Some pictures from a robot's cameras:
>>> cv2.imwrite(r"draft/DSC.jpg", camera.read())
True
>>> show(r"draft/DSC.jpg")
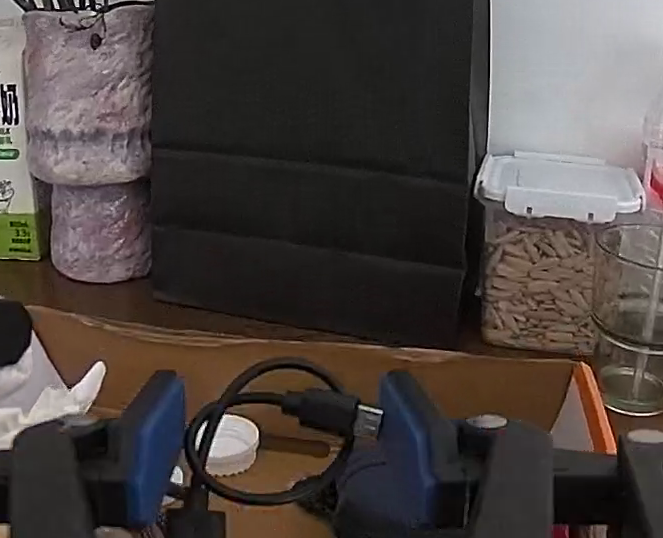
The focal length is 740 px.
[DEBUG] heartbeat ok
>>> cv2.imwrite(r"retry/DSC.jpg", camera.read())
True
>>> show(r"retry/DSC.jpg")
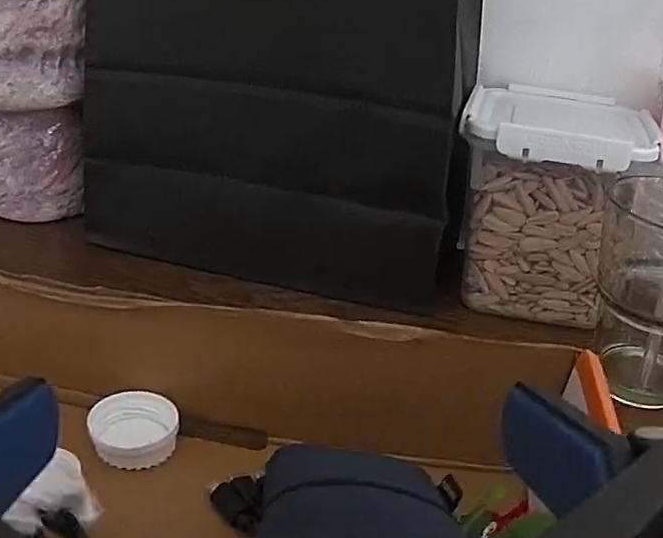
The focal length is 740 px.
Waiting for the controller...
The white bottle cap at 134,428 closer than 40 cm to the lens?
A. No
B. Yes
B
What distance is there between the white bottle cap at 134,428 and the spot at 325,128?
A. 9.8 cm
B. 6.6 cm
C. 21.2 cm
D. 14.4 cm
C
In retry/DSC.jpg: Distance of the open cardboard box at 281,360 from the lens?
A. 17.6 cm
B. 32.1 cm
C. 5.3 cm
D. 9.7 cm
B
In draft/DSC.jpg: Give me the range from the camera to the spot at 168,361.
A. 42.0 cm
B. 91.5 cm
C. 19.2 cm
A
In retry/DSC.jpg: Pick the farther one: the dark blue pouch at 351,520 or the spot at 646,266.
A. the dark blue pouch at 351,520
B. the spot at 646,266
B
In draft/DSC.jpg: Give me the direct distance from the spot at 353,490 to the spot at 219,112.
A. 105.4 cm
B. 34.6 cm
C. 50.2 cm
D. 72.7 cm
B
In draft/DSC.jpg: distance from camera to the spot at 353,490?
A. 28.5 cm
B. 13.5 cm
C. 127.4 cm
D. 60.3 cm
A
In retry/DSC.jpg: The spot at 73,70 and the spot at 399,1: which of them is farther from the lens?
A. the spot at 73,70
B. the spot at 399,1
A
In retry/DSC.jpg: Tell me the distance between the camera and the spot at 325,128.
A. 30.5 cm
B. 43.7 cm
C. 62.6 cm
B
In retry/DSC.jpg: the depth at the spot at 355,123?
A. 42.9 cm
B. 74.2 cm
A
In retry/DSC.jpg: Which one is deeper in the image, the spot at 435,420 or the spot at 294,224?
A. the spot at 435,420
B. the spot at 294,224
B
